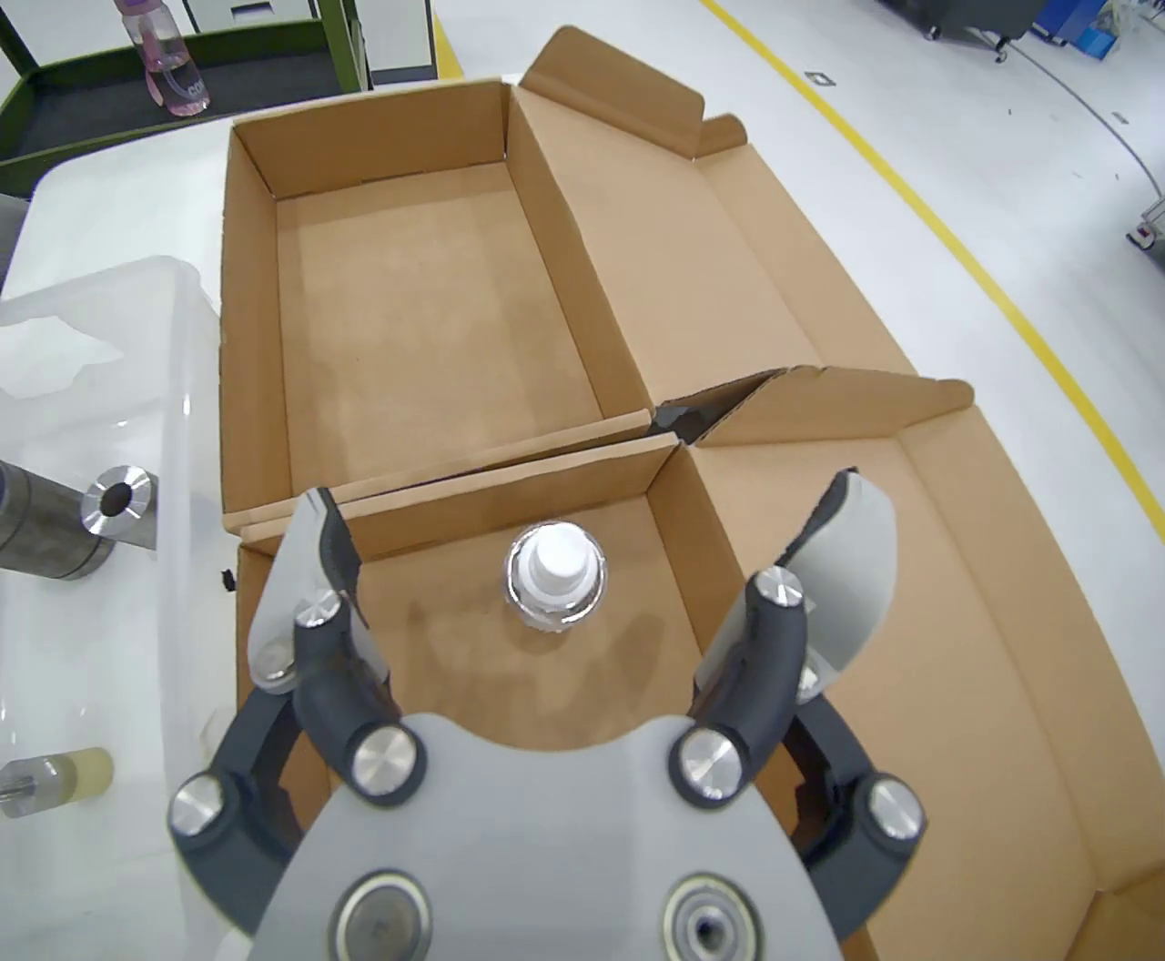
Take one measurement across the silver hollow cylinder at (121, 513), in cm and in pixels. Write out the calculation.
Actual size ≈ 3.9 cm
Endpoints: (114, 540), (134, 466)
Size in the image = √((134 − 114)² + (540 − 466)²) = 77 px
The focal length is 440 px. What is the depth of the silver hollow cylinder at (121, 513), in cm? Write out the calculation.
Distance = focal length × actual size ÷ size in the image = 440 × 3.9 ÷ 77 = 22.3 cm
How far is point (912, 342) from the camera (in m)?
1.162
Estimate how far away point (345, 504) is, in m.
0.197
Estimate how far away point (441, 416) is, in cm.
29.1
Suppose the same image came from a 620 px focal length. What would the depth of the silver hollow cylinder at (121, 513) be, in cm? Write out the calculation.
Distance = focal length × actual size ÷ size in the image = 620 × 3.9 ÷ 77 = 31.4 cm
